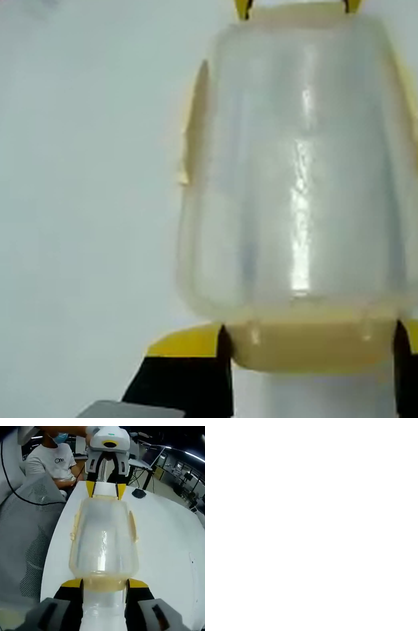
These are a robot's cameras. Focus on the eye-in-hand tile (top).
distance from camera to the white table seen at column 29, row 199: 34.0 centimetres
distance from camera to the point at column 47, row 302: 28.9 centimetres
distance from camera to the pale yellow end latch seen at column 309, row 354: 11.5 centimetres
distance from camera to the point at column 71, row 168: 33.2 centimetres
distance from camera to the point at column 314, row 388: 19.8 centimetres
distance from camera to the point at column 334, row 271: 17.5 centimetres
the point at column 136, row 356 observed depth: 24.5 centimetres
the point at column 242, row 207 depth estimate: 20.5 centimetres
